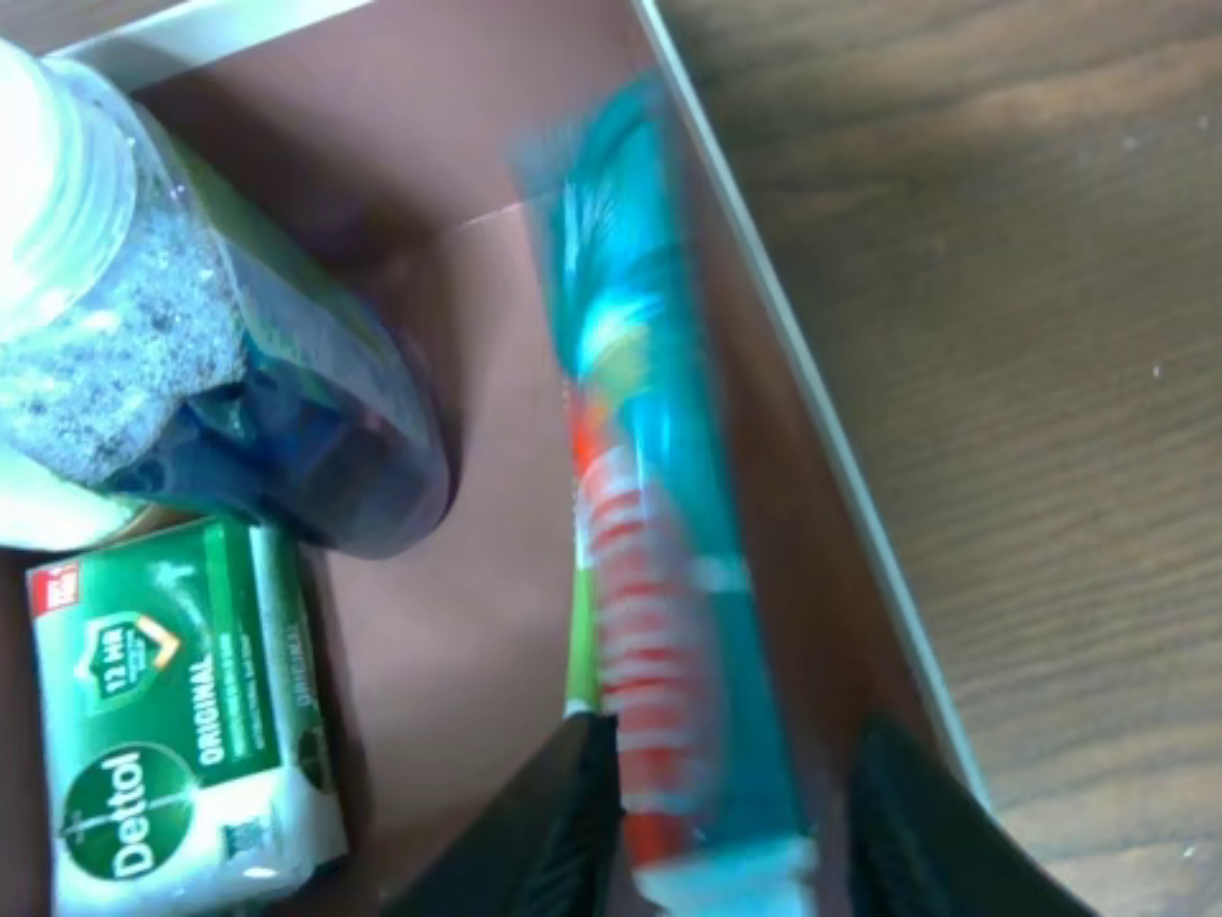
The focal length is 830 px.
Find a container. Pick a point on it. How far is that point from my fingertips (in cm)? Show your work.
Where the fingertips would meet: pixel (705, 753), depth ≈ 9.5 cm
Container: pixel (148, 342), depth ≈ 12.6 cm
Forward = object depth - fingertip depth = 12.6 - 9.5 = 3.1 cm
Right of the fingertips ≈ -8.6 cm
Down from the fingertips ≈ -5.2 cm
Total distance = √(forward² + right² + down²) = √(3.1² + (-8.6)² + (-5.2)²) = 10.5 cm
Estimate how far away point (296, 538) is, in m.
0.195
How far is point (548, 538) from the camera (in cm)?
21.2
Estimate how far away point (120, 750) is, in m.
0.178
